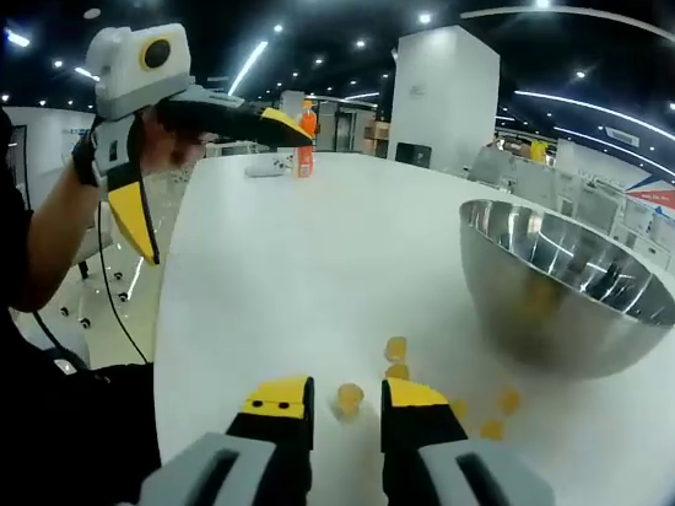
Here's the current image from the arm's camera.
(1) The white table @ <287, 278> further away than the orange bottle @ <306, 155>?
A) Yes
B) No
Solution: B
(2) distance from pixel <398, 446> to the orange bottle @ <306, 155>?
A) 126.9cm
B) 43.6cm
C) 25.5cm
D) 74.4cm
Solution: D
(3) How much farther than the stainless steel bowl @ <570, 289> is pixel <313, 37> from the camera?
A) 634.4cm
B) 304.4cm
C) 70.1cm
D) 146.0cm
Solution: B
